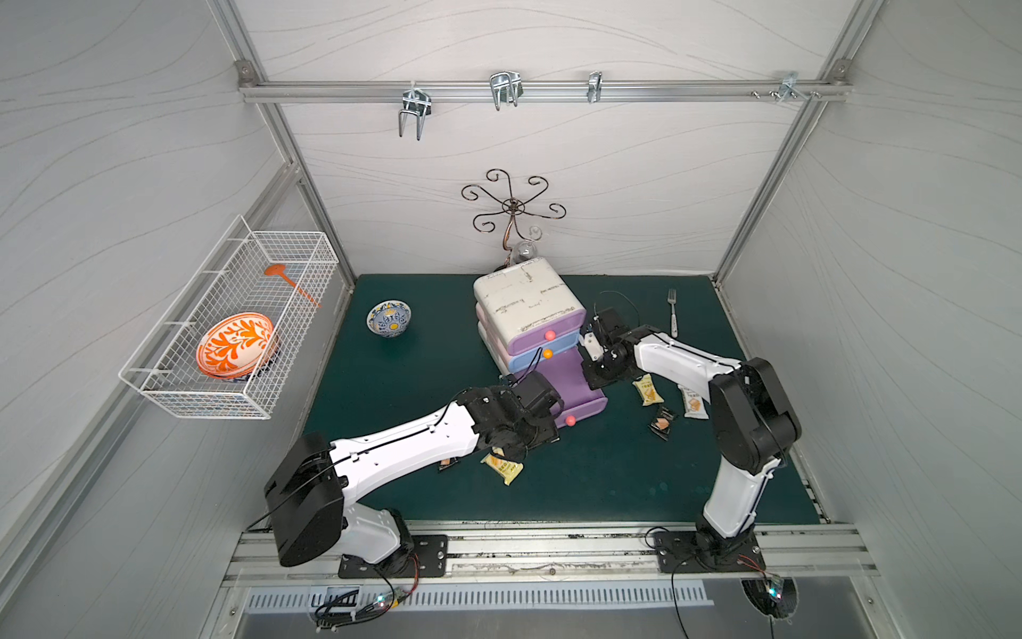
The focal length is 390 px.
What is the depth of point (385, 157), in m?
0.96
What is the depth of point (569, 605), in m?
0.70
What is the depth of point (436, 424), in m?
0.51
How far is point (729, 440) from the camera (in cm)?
51.8
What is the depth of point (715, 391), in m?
0.51
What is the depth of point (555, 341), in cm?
89.0
